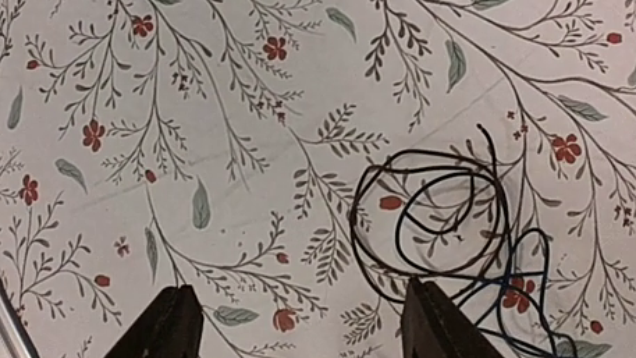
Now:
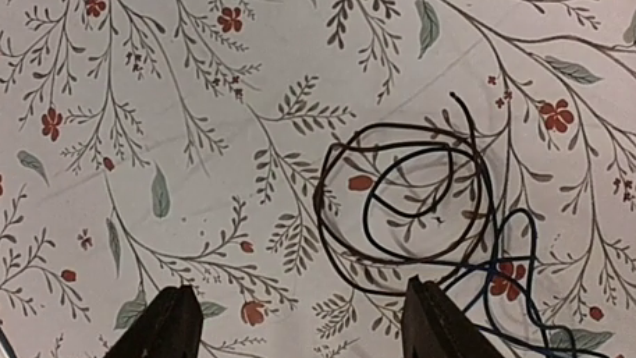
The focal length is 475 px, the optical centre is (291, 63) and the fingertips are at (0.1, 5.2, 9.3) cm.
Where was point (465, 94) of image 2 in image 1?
[488, 126]
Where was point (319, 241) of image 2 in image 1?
[351, 254]
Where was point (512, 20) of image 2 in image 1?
[531, 62]
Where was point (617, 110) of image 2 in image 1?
[619, 145]
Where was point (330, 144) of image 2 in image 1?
[366, 166]
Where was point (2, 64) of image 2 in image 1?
[43, 74]
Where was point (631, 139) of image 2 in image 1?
[631, 172]
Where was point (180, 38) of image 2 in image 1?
[226, 62]
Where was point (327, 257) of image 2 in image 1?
[358, 268]
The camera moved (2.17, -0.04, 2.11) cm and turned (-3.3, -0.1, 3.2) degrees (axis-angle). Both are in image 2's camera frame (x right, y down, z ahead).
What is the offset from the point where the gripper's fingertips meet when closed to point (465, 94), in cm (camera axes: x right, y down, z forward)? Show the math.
Same point in image 1: (488, 126)
Lens distortion: too large to triangulate
Depth ≈ 20.2 cm
Right of the camera ≈ 7.8 cm
Down from the camera ≈ 1.4 cm
From the fingertips = (right, down, depth) − fingertips = (7.8, 1.4, 20.2) − (0.1, 5.2, 9.3) = (7.7, -3.8, 10.9) cm
Is that point where the fingertips would close? no
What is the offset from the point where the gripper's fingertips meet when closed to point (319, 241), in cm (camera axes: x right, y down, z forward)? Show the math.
Same point in image 1: (351, 254)
Lens distortion: too large to triangulate
Depth ≈ 20.2 cm
Right of the camera ≈ 1.2 cm
Down from the camera ≈ 7.9 cm
From the fingertips = (right, down, depth) − fingertips = (1.2, 7.9, 20.2) − (0.1, 5.2, 9.3) = (1.1, 2.7, 10.9) cm
Is that point where the fingertips would close? no
